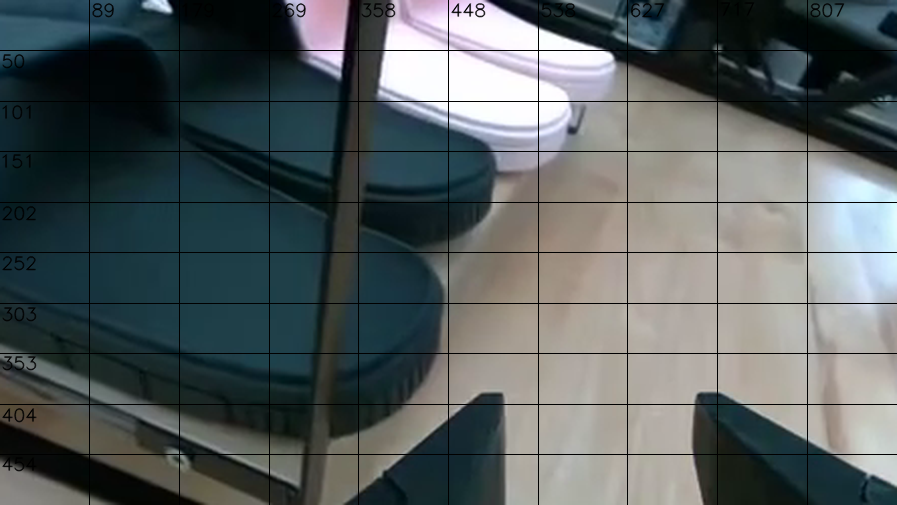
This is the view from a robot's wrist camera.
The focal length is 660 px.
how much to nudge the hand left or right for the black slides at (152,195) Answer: Left: 131 mm
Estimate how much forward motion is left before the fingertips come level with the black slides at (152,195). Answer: Approx. 104 mm
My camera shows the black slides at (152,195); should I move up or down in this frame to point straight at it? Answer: Up
